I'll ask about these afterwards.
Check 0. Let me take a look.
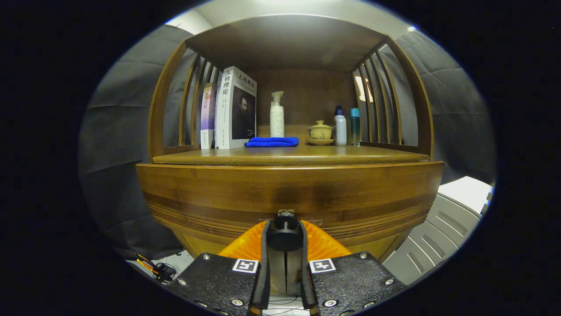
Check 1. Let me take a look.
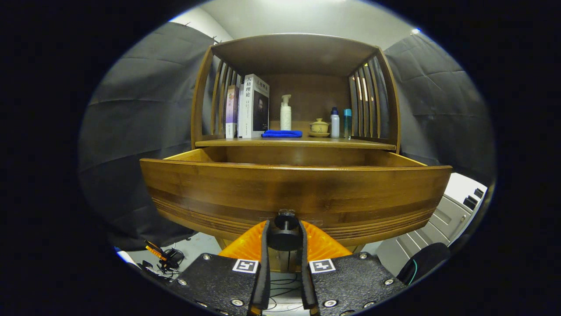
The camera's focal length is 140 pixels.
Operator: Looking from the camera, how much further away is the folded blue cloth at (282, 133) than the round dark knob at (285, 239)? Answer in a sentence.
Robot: My estimate is 39.6 centimeters.
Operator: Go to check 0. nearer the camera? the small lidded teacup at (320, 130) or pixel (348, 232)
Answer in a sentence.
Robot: Pixel (348, 232) is closest.
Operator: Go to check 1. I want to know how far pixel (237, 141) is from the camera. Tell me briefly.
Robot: Around 32.5 centimeters.
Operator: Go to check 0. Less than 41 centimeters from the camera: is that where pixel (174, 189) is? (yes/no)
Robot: Yes.
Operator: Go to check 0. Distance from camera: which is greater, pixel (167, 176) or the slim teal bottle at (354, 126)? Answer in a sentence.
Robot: The slim teal bottle at (354, 126), it's more distant.
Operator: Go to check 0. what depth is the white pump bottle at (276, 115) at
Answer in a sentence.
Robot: Its depth is about 41.2 centimeters.
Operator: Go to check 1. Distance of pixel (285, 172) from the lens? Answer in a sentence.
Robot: It's roughly 14.5 centimeters from the lens.
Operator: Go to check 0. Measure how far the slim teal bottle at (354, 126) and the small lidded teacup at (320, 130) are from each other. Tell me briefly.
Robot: ~13.4 centimeters
